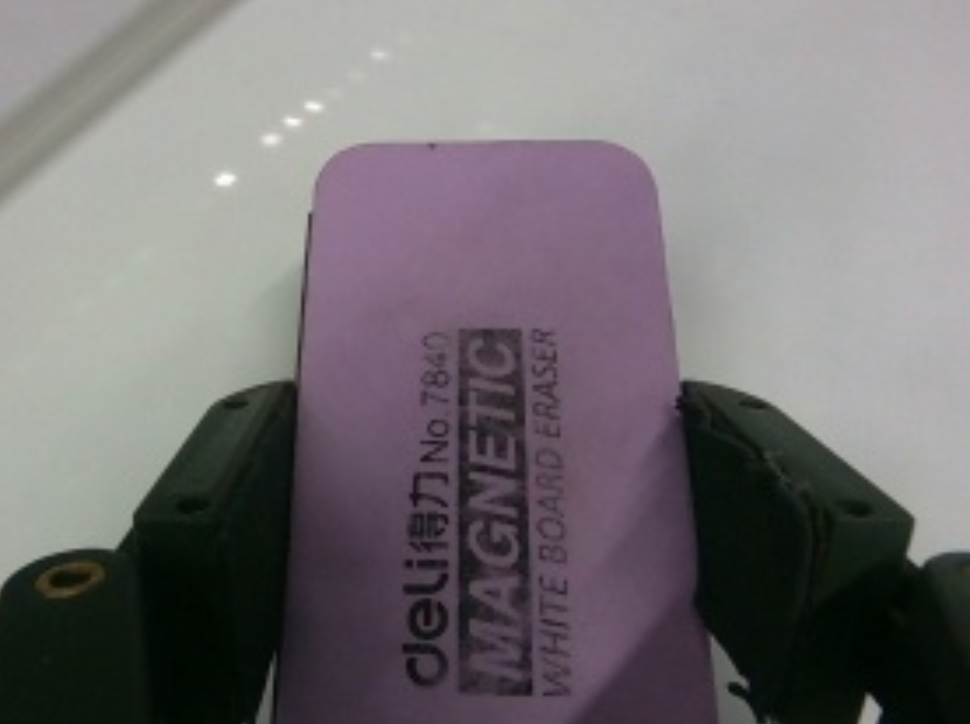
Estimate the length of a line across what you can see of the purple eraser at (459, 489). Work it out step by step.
True span ≈ 4.5 cm
Edges: (295, 489), (688, 489)
Apparent span = 688 - 295 = 393 px
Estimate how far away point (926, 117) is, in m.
0.141
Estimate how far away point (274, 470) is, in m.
0.083
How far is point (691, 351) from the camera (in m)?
0.130
